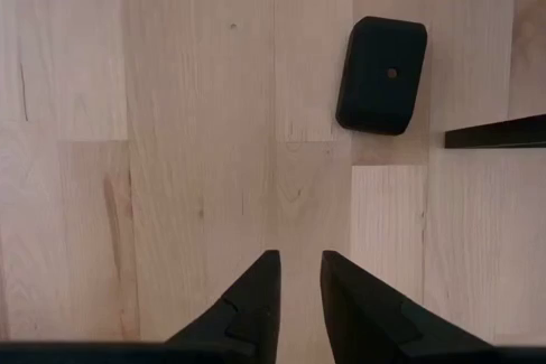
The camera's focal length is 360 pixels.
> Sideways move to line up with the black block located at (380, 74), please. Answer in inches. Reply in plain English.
The lateral offset of the black block located at (380, 74) from the gripper fingertips is 2.1 inches to the right.
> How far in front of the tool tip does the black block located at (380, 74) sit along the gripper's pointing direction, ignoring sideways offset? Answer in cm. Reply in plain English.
Measured along the approach axis, the fingertips are short of the black block located at (380, 74) by 11.4 centimetres.
